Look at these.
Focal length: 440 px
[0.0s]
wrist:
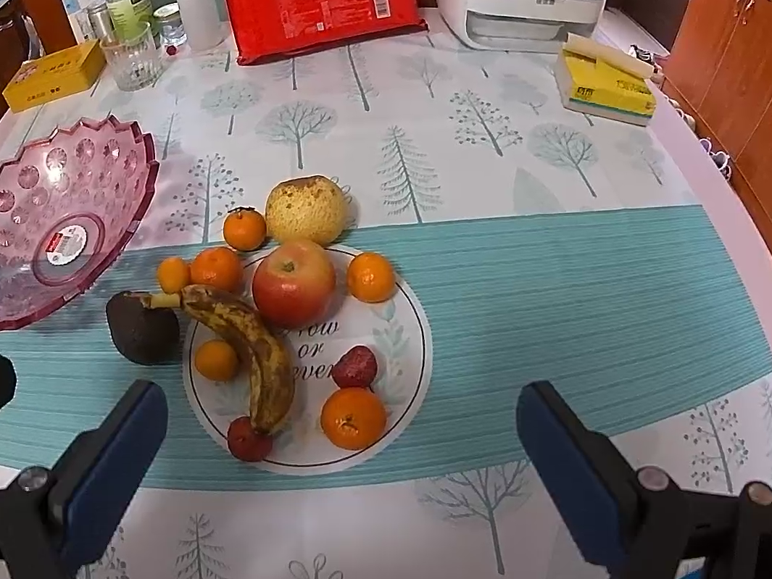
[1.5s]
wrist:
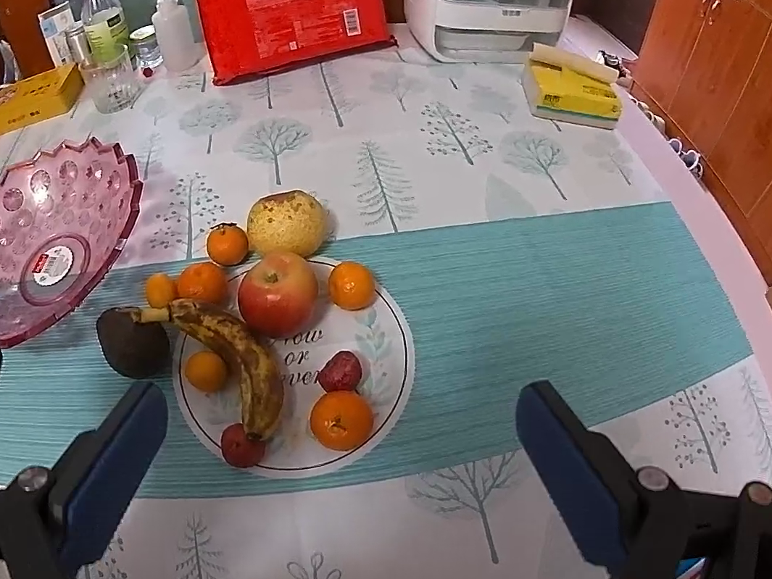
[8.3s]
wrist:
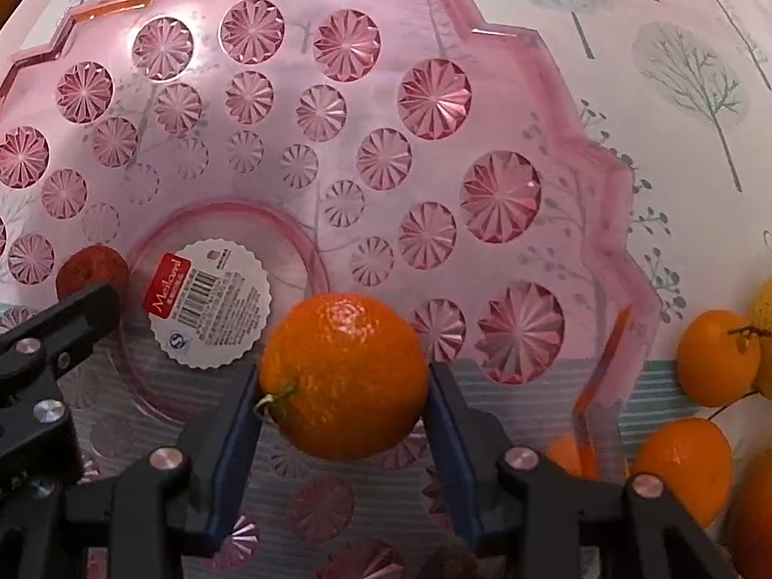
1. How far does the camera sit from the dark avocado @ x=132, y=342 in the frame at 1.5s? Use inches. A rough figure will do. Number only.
12
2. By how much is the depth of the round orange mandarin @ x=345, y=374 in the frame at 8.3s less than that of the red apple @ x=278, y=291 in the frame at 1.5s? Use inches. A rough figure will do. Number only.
9
